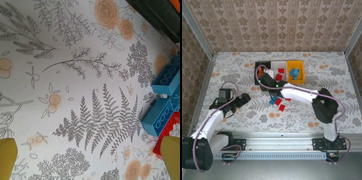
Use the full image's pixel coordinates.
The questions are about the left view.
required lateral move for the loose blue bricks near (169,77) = right
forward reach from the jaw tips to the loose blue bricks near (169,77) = 0.165 meters
